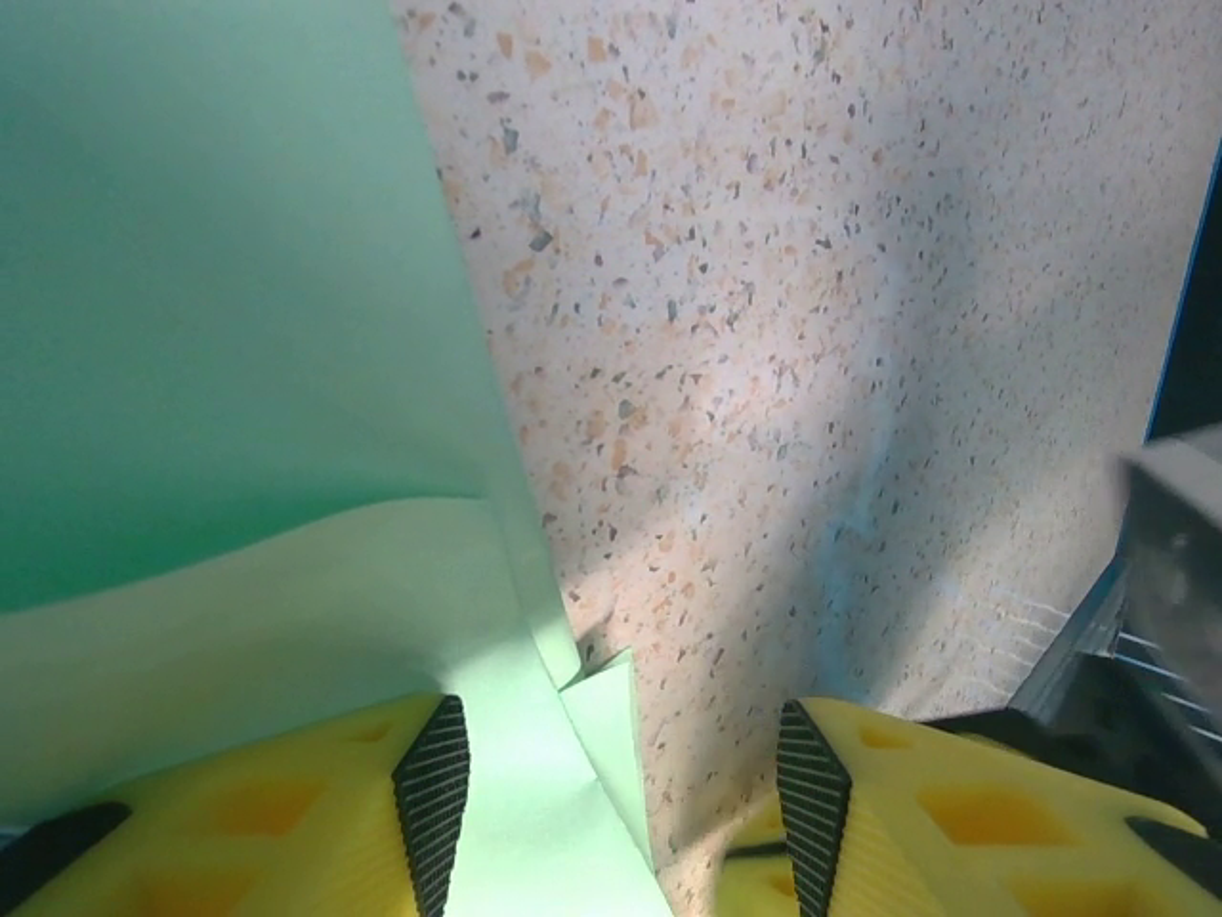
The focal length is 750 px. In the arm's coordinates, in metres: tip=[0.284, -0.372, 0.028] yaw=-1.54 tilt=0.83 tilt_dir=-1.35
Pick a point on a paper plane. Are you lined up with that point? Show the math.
Paper plane: at (209, 287)
Where the gripper would land if lowered vertically: (529, 672)
Offset right in the image ≈ -0.033 m
Offset up in the image ≈ 0.056 m
Image right, in the arm's axes = (cos(yaw), sin(yaw)) = (cos(-1.54), sin(-1.54)) = (0.031, -1.000)
Image up, in the arm's axes = (-sin(yaw), cos(yaw)) = (1.000, 0.031)
Move = offset right × image right + offset up × image up = -0.033 × (0.031, -1.000) + 0.056 × (1.000, 0.031) = (0.055, 0.035) m
New position = tip + move = (0.284, -0.372) + (0.055, 0.035) = (0.339, -0.337) m
Distance to move = √(0.055² + 0.035²) = 0.065 m
Lined up (within 0.02 m)? 0.065 ≥ 0.02, so no
